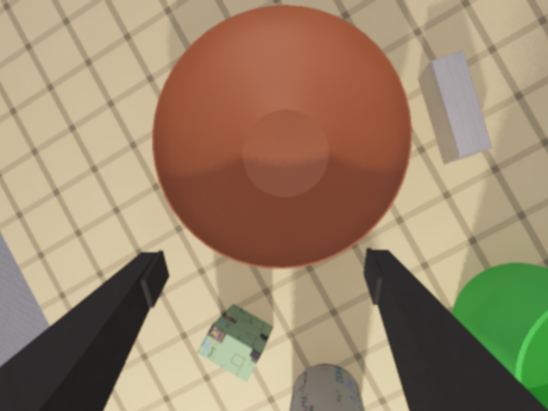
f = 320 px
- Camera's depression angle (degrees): 81
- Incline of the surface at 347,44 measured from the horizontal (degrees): 55
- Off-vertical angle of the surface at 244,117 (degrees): 58
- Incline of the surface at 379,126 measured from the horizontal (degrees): 44
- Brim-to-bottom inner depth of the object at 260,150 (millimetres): 62
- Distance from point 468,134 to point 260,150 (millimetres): 199
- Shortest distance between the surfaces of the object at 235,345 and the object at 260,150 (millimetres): 58
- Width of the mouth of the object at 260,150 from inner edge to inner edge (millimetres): 224
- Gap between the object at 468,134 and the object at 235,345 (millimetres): 245
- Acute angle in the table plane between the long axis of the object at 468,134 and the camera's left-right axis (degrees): 73
